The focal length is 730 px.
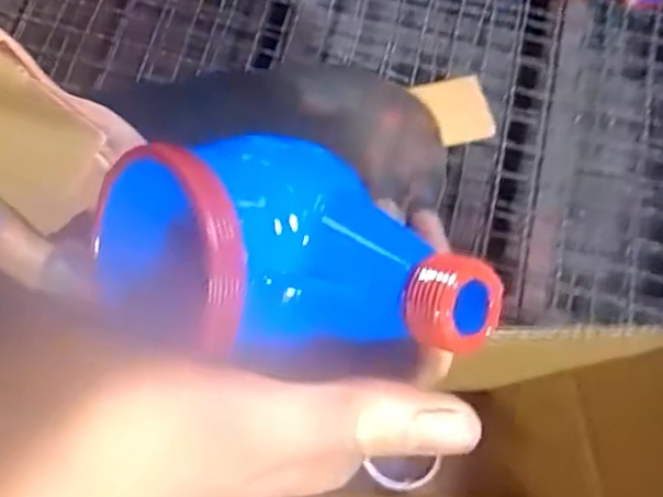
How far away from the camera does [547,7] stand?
2.787 ft

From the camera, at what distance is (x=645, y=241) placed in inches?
30.26

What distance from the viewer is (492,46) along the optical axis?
2.738ft

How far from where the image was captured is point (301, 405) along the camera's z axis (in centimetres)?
20.4

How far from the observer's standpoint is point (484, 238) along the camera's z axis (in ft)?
2.533

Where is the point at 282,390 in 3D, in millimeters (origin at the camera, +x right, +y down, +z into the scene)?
(-15, 39, 205)

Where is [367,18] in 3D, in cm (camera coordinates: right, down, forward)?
(3.5, -26.4, 84.6)

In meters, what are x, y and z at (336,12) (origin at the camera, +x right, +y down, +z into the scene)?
(0.001, -0.273, 0.849)

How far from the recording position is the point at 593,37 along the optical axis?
85.6 cm

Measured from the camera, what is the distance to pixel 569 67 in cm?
83.4

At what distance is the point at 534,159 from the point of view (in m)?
0.795

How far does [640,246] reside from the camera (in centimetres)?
76.7
